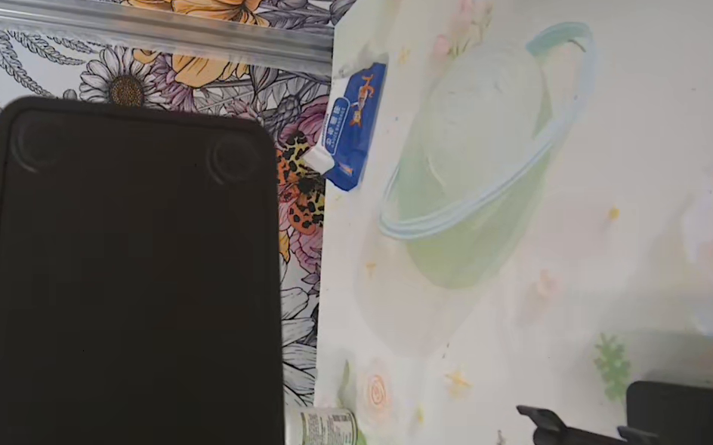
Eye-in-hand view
**I want the one farther from the camera, the spot at pixel column 58, row 318 or the spot at pixel column 545, row 219. Answer in a sentence.**
In this photo, of the spot at pixel column 58, row 318 and the spot at pixel column 545, row 219, the more distant one is the spot at pixel column 545, row 219.

**Is the spot at pixel column 453, row 425 farther from the camera than the spot at pixel column 168, row 334, or is it the other way around? Answer in a sentence.**
Out of the spot at pixel column 453, row 425 and the spot at pixel column 168, row 334, the one further from the camera is the spot at pixel column 453, row 425.

**the spot at pixel column 591, row 313 further from lens than the spot at pixel column 199, row 385**
yes

